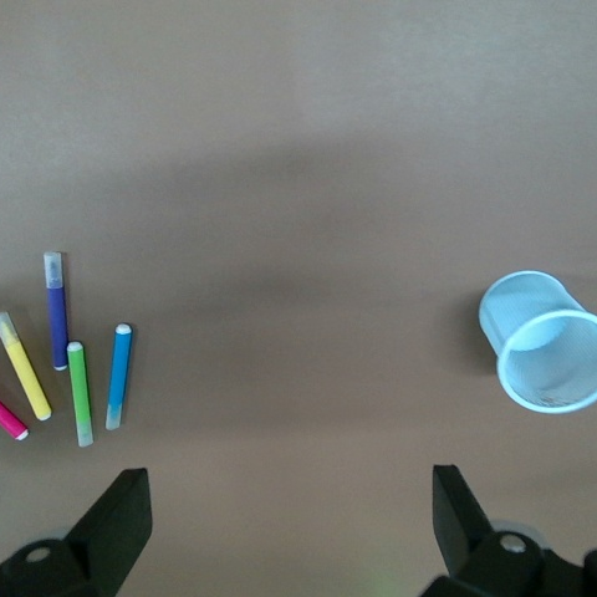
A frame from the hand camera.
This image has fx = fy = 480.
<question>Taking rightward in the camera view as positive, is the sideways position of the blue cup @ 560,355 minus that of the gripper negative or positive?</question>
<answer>positive</answer>
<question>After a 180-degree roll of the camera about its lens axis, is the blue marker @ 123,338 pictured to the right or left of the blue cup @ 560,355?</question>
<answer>right</answer>
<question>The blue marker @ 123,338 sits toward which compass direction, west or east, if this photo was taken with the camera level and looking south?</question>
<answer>east</answer>
